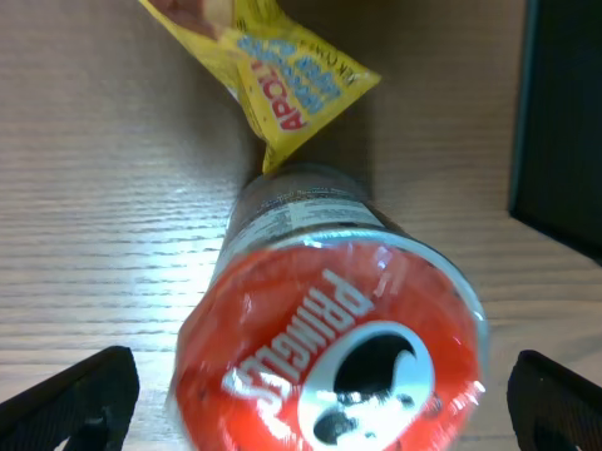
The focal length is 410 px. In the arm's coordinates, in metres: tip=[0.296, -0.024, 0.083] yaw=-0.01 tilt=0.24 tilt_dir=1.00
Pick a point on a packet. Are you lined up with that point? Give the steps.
Packet: at (294, 80)
Spot straight below the gripper: (316, 370)
Error right in the image ≈ -0.002 m
Error up in the image ≈ 0.070 m
Image right, in the arm's axes = (cos(yaw), sin(yaw)) = (cos(-0.01), sin(-0.01)) = (1.000, -0.010)
Image up, in the arm's axes = (-sin(yaw), cos(yaw)) = (0.010, 1.000)
Move = error right × image right + error up × image up = -0.002 × (1.000, -0.010) + 0.070 × (0.010, 1.000) = (-0.001, 0.070) m
New position = tip + move = (0.296, -0.024) + (-0.001, 0.070) = (0.295, 0.046) m
Length of the move = √((-0.001)² + 0.070²) = 0.070 m
Lined up (within 0.02 m)? 0.070 ≥ 0.02, so no
